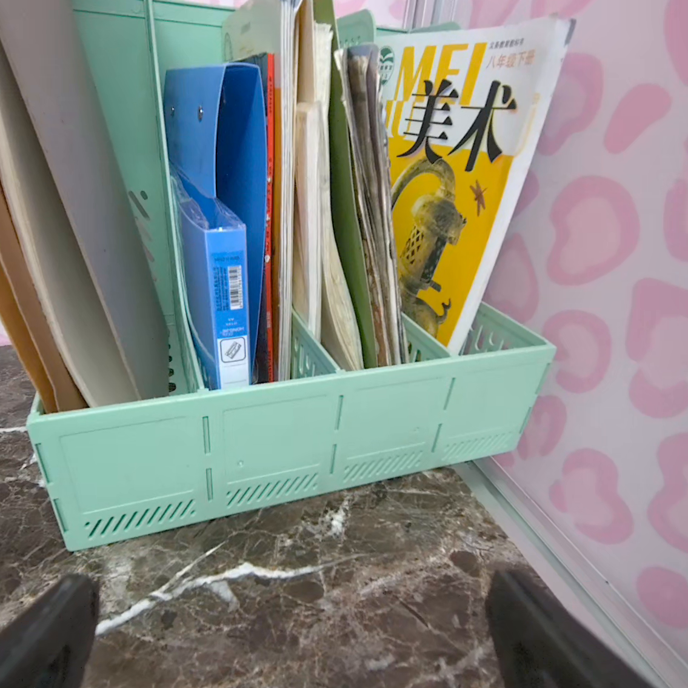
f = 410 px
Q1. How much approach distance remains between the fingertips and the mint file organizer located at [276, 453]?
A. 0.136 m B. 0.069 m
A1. A. 0.136 m

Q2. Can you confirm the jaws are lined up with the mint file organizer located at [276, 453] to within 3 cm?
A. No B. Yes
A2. A. No

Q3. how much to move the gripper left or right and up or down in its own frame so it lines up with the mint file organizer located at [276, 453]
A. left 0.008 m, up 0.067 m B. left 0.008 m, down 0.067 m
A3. B. left 0.008 m, down 0.067 m

